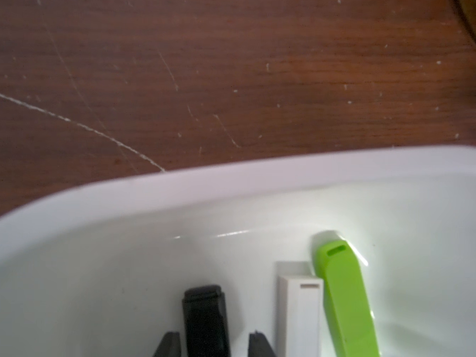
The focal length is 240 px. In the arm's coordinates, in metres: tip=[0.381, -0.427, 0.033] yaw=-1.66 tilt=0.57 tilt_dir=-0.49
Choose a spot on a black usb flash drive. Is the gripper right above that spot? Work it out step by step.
Black usb flash drive: at (207, 325)
Spot straight below the gripper: (215, 334)
Error right in the image ≈ -0.003 m
Error up in the image ≈ 0.005 m
Image right, in the arm's axes = (cos(yaw), sin(yaw)) = (cos(-1.66), sin(-1.66)) = (-0.089, -0.996)
Image up, in the arm's axes = (-sin(yaw), cos(yaw)) = (0.996, -0.089)
Move = error right · image right + error up · image up = -0.003 · (-0.089, -0.996) + 0.005 · (0.996, -0.089) = (0.005, 0.003) m
Goal = tip + move = (0.381, -0.427) + (0.005, 0.003) = (0.386, -0.424) m
Length of the move = √(0.005² + 0.003²) = 0.006 m
Lined up (within 0.02 m)? 0.006 < 0.02, so yes
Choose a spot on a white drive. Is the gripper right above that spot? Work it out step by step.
White drive: at (300, 325)
Spot straight below the gripper: (215, 334)
Error right in the image ≈ 0.037 m
Error up in the image ≈ 0.000 m
Image right, in the arm's axes = (cos(yaw), sin(yaw)) = (cos(-1.66), sin(-1.66)) = (-0.089, -0.996)
Image up, in the arm's axes = (-sin(yaw), cos(yaw)) = (0.996, -0.089)
Move = error right · image right + error up · image up = 0.037 · (-0.089, -0.996) + 0.000 · (0.996, -0.089) = (-0.003, -0.037) m
Goal = tip + move = (0.381, -0.427) + (-0.003, -0.037) = (0.378, -0.464) m
Length of the move = √((-0.003)² + (-0.037)²) = 0.037 m
Lined up (within 0.02 m)? 0.037 ≥ 0.02, so no
